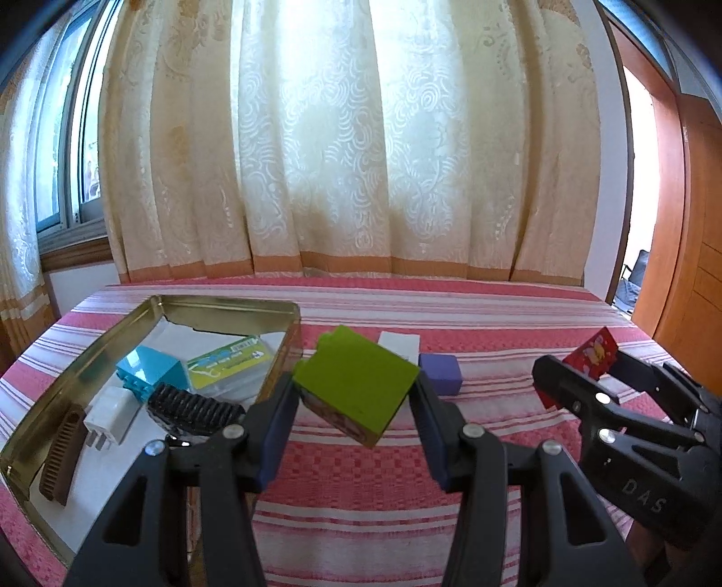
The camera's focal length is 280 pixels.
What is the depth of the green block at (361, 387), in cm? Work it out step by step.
Physical size ≈ 3.8 cm
Endpoints: (310, 357), (398, 410)
Size in pixels = sqrt((398 - 310)^2 + (410 - 357)^2) = 103 px
Depth = focal length * physical size / size in pixels = 280 * 3.8 / 103 = 10.3 cm
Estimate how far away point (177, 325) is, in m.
0.290
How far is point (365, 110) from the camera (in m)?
0.334
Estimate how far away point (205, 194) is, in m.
0.388
